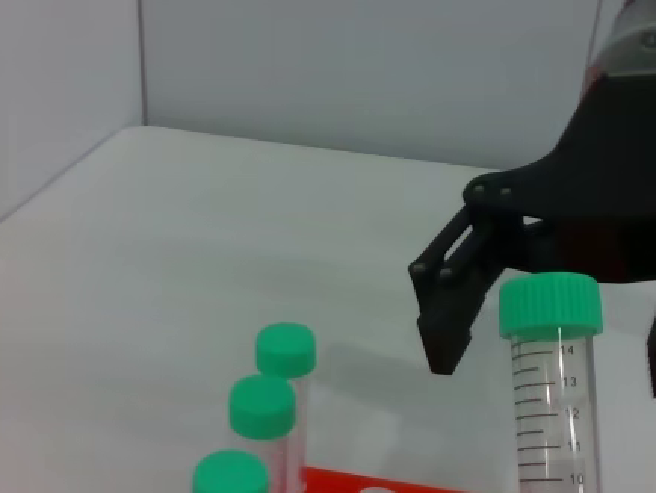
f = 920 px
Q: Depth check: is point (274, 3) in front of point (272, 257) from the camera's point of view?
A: no
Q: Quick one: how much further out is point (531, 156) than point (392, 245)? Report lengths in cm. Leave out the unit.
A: 14.3
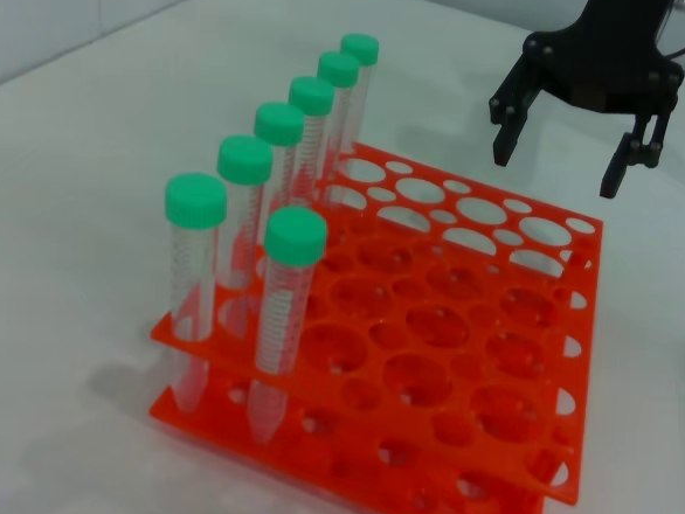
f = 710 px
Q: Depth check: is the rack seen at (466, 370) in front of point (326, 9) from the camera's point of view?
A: yes
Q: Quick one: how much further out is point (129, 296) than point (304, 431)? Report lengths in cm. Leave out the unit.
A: 6.0
